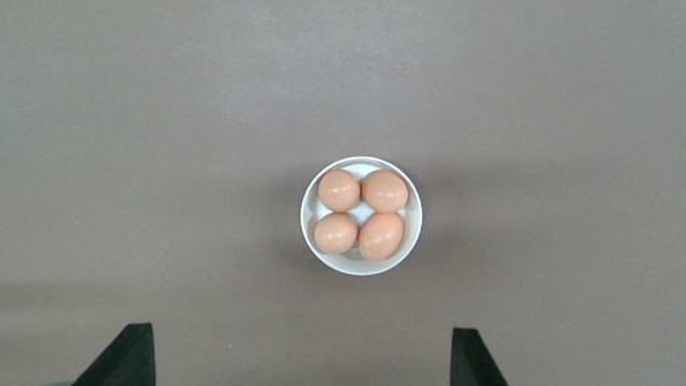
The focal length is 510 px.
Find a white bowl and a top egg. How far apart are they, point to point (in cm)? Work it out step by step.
White bowl: at (353, 263), depth ≈ 50.9 cm
Top egg: at (339, 190), depth ≈ 48.9 cm
Gap across the image ≈ 7.6 cm
Depth gap = 50.9 - 48.9 = 2.0 cm
Distance = √(gap across the image² + depth gap²) = √(7.6² + 2.0²) = 7.9 cm
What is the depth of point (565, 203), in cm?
54.1
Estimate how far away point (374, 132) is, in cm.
53.6
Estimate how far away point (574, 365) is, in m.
0.560
